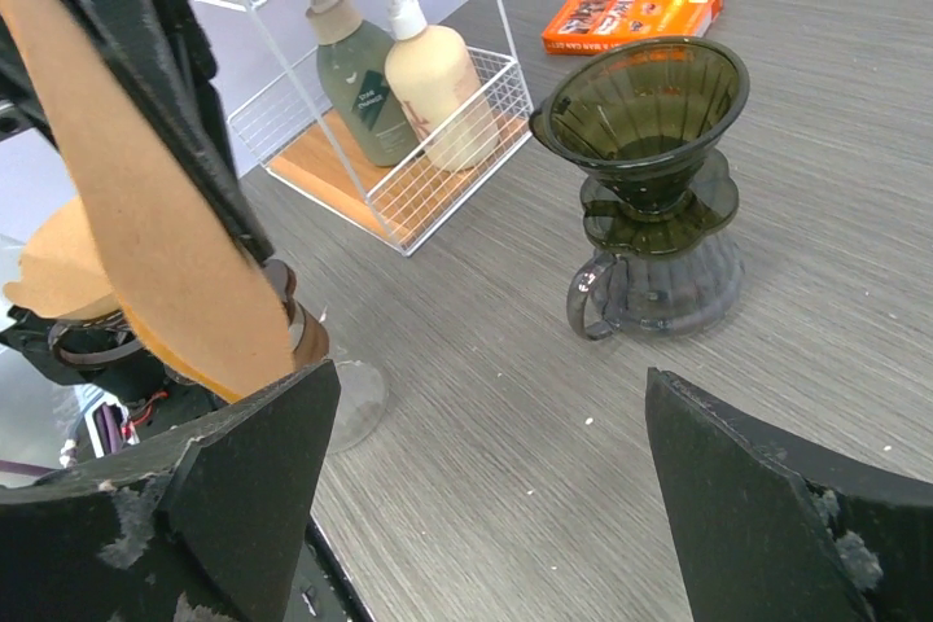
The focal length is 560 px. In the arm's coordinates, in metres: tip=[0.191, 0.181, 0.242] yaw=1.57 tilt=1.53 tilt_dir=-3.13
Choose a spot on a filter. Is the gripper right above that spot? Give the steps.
Filter: at (153, 220)
Where the gripper would land: (623, 572)
Gap right in the image ≈ -0.069 m
Gap up in the image ≈ 0.025 m
Image right, in the arm's axes = (cos(yaw), sin(yaw)) = (cos(1.57), sin(1.57)) = (0.001, 1.000)
Image up, in the arm's axes = (-sin(yaw), cos(yaw)) = (-1.000, 0.001)
Move = gap right × image right + gap up × image up = -0.069 × (0.001, 1.000) + 0.025 × (-1.000, 0.001) = (-0.025, -0.069) m
Target = tip + move = (0.191, 0.181) + (-0.025, -0.069) = (0.166, 0.112) m
Length of the move = √((-0.025)² + (-0.069)²) = 0.073 m
Lined up (within 0.02 m)? 0.073 ≥ 0.02, so no
